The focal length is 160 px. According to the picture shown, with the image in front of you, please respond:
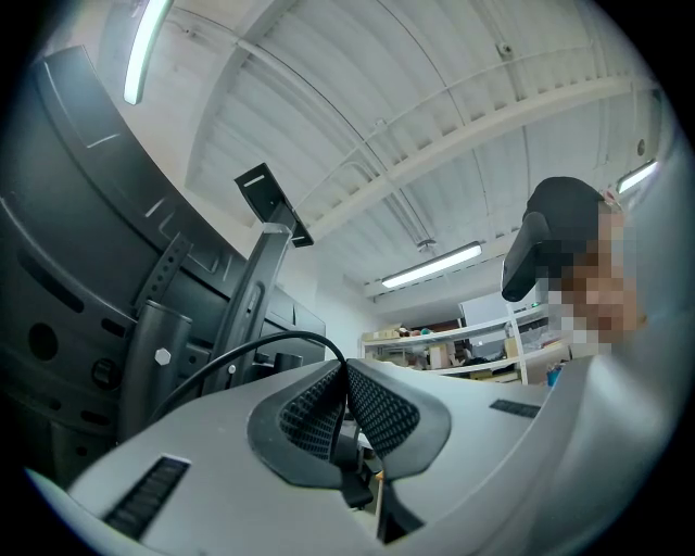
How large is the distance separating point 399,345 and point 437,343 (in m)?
0.64

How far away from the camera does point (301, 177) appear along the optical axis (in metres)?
1.42

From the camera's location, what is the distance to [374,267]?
8.675 ft

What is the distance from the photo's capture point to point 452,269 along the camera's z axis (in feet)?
8.23

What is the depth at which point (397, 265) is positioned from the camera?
254.8cm

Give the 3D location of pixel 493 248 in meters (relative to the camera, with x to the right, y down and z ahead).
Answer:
(2.168, -0.387, 1.893)

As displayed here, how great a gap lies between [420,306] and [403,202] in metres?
2.16

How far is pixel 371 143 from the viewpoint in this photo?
113.5 cm

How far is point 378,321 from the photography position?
335.0cm

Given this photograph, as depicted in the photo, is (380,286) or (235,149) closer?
(235,149)

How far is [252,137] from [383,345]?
305.5 cm

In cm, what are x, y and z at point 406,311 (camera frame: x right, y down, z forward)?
(122.8, 72.5, 309.5)

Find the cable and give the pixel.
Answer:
(268,337)

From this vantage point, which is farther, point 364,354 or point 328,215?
point 364,354

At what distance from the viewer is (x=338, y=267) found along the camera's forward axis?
2694 mm

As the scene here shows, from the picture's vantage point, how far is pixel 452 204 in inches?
58.96

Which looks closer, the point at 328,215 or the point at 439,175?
the point at 439,175

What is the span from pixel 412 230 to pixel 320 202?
1.13 meters

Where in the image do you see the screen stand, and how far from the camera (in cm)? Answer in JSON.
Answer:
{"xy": [255, 286], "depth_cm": 25.7}
